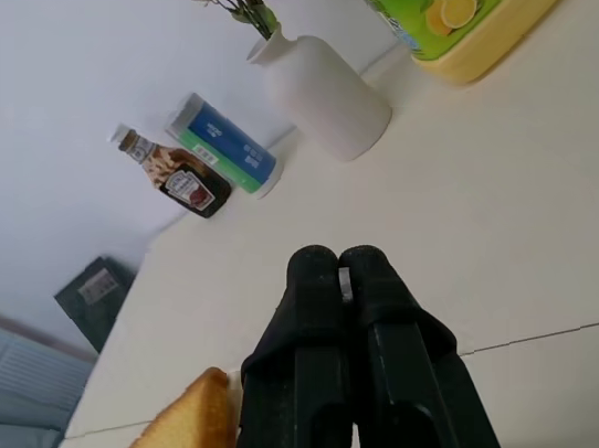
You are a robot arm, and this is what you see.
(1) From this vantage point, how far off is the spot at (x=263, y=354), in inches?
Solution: 2.6 in
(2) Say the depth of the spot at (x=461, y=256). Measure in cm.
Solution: 27.1 cm
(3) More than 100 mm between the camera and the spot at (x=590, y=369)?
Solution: yes
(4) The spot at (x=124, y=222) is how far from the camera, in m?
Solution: 0.855 m
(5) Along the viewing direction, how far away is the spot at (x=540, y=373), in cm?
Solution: 19.9 cm
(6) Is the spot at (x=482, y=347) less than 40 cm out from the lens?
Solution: yes
